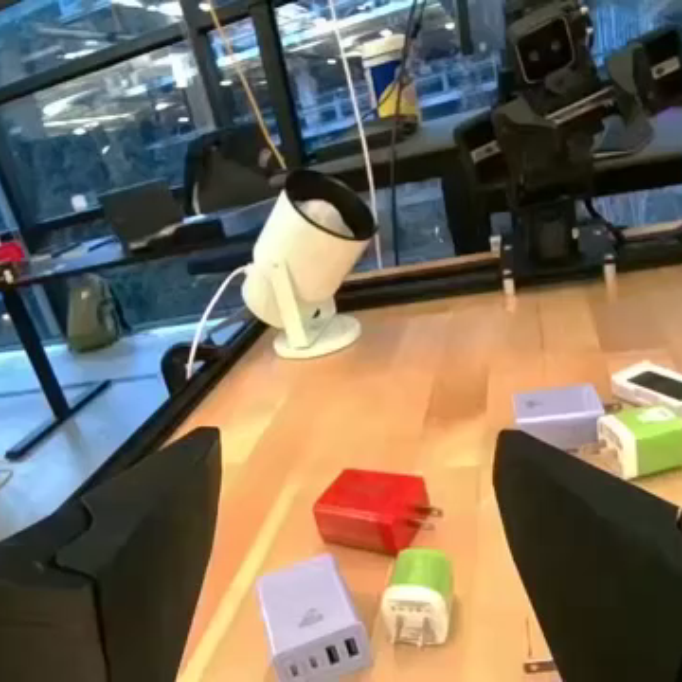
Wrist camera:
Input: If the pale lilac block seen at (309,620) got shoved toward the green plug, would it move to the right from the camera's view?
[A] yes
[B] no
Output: A
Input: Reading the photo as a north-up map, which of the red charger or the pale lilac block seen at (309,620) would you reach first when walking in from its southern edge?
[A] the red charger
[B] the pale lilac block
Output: B
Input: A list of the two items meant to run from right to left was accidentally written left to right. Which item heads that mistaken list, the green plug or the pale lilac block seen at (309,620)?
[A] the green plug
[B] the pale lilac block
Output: B
